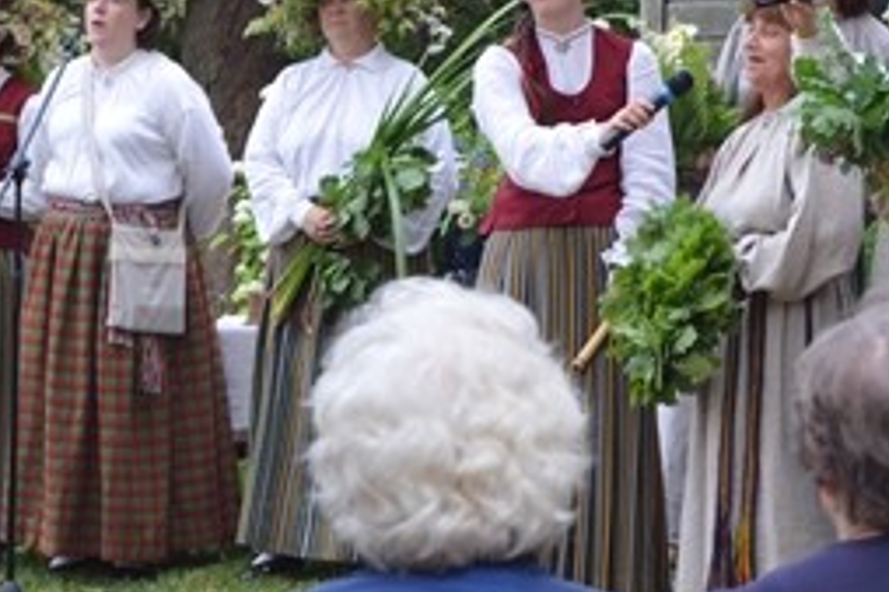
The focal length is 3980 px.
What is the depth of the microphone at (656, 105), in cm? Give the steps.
Edge pixels: (603, 147), (692, 74)
Actual size across the view ≈ 33.8 cm
Apparent size = √((692 − 603)² + (147 − 74)²) = 115 px
Distance = focal length × actual size ÷ apparent size = 3980 × 33.8 ÷ 115 = 1169.8 cm
